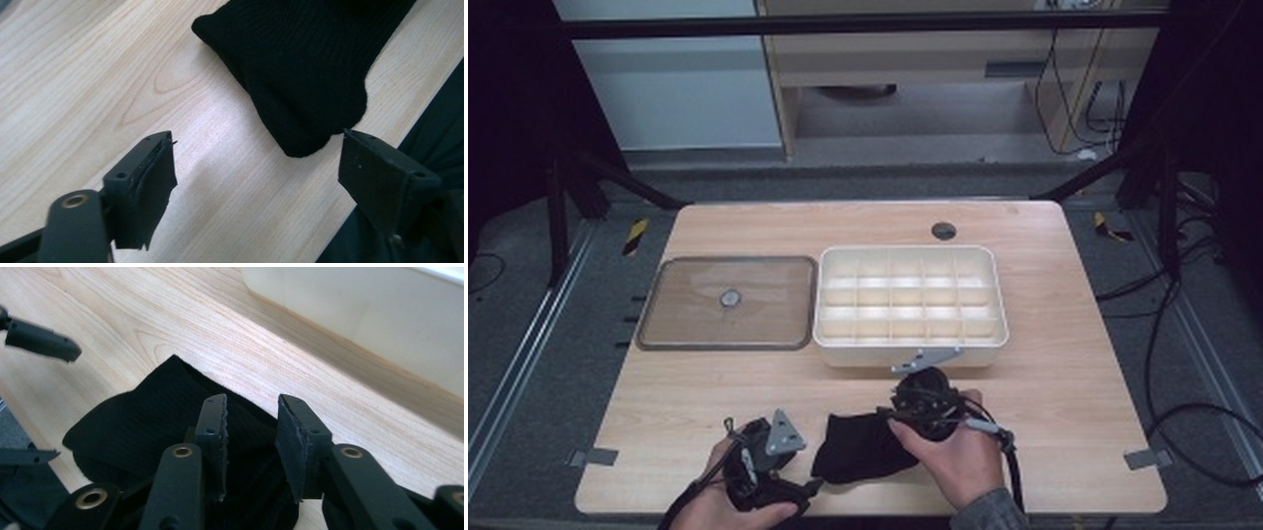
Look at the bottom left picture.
camera range to the cloth near (136, 426) = 0.14 metres.
the cloth near (136, 426) / the box wall near (371, 311) distance = 0.15 metres.
depth to the spot at pixel (145, 325) = 0.22 metres.
distant one of the spot at pixel (75, 399), the box wall near (371, 311) = The spot at pixel (75, 399).
the spot at pixel (380, 381) depth from viewpoint = 0.16 metres.
camera range to the spot at pixel (336, 291) = 0.13 metres.
